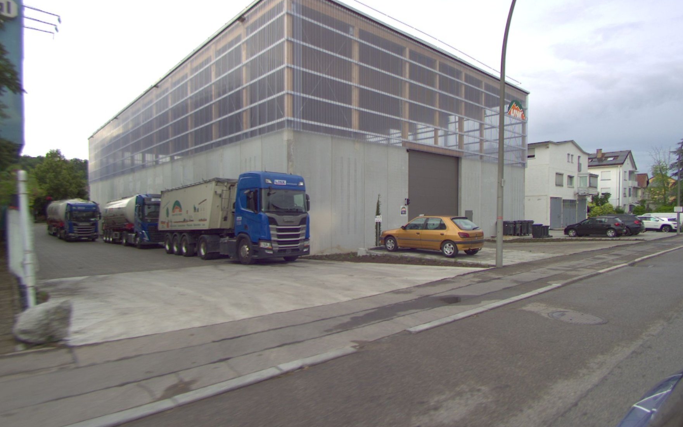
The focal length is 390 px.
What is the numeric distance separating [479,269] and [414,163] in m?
15.5

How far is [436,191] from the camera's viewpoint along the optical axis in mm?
26727

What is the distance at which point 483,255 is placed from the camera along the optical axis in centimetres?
1349

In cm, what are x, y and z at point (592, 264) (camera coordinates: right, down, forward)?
(776, 151, 1203)

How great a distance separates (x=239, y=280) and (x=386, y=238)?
728 centimetres

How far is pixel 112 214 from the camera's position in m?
31.8

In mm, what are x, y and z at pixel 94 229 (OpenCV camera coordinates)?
(-23594, 1492, 36404)

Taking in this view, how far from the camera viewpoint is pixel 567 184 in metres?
46.2

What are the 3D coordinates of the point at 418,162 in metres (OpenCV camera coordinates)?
(5.05, -3.21, 25.27)

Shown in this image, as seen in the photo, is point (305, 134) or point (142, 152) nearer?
point (305, 134)

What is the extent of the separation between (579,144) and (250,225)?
48.8 m

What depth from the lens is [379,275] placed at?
9.83m

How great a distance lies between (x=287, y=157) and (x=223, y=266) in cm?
620

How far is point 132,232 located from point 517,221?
99.9 ft

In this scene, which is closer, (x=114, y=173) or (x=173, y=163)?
(x=173, y=163)

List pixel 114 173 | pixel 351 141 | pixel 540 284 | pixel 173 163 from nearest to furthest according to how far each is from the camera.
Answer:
1. pixel 540 284
2. pixel 351 141
3. pixel 173 163
4. pixel 114 173

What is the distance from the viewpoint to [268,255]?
14.4 m

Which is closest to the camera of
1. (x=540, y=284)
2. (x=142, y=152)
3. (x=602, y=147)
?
(x=540, y=284)

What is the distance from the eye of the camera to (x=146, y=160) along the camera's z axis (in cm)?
3494

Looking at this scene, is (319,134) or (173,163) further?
(173,163)

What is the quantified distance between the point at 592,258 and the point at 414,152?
13418 mm

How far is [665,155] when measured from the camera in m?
63.2

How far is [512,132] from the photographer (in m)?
33.2
